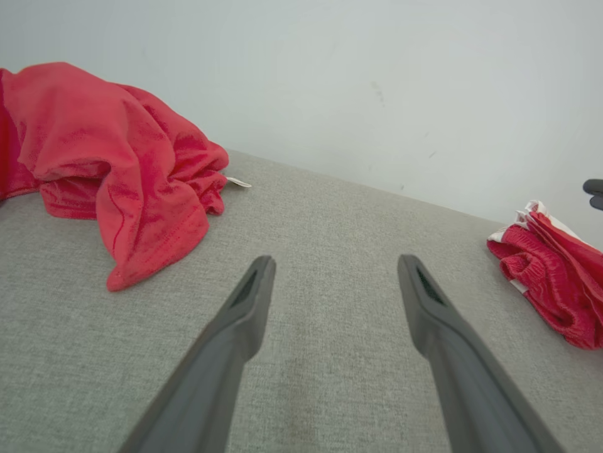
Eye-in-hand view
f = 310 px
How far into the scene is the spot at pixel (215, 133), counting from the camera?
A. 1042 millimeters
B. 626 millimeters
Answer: B. 626 millimeters
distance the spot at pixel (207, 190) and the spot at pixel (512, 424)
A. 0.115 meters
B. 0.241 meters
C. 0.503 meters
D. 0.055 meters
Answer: B. 0.241 meters
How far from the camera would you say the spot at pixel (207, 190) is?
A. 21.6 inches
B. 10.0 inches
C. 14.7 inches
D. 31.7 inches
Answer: B. 10.0 inches
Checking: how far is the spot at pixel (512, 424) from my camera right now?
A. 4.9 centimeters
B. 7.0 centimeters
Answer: A. 4.9 centimeters
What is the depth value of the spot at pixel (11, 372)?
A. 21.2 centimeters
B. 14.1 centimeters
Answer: B. 14.1 centimeters
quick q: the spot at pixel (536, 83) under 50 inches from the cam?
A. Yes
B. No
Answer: A. Yes
